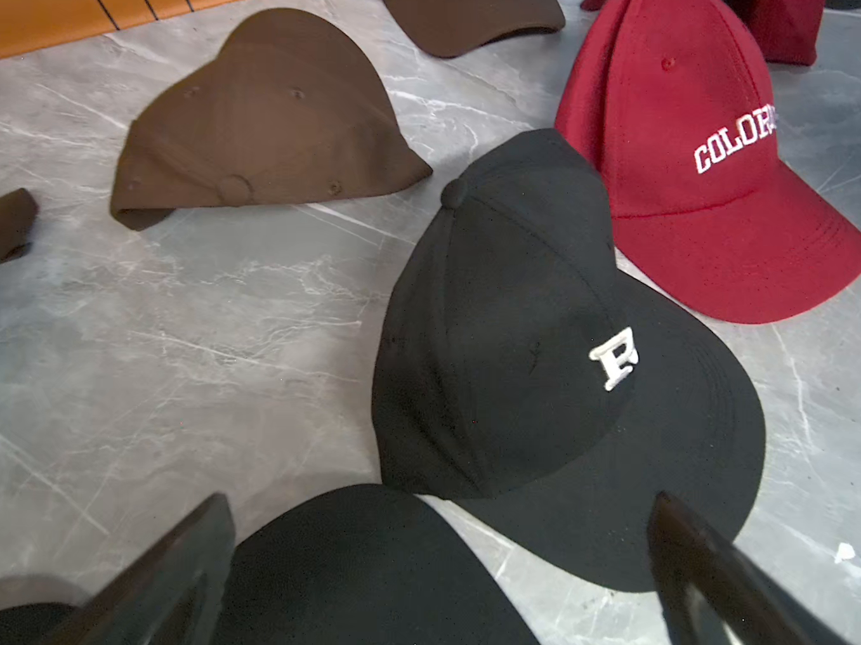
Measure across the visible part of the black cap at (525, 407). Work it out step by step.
True size ~ 19.8 cm
Edges: (414, 491), (669, 300)
Size in the image = sqrt((669 - 414)**2 + (491 - 300)**2) = 319 px
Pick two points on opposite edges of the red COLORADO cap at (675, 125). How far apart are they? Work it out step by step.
True size ~ 22.6 cm
Edges: (606, 3), (784, 318)
Size in the image = sqrt((784 - 606)**2 + (318 - 3)**2) = 362 px
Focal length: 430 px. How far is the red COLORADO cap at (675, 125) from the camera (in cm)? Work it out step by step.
Depth = focal length * true size / size in the image = 430 * 22.6 / 362 = 26.8 cm
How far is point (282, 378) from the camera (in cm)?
26.6
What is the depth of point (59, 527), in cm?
22.9
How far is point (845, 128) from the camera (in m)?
0.37
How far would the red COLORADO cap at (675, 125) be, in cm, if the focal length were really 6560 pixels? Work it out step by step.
Depth = focal length * true size / size in the image = 6560 * 22.6 / 362 = 409.5 cm
